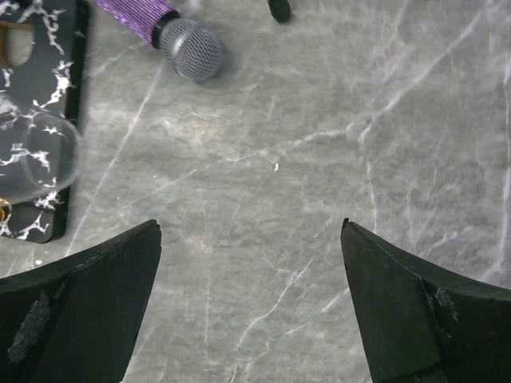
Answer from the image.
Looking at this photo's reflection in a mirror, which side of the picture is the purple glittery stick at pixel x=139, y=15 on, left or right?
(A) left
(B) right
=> B
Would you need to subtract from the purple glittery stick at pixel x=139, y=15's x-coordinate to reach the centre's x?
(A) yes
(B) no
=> B
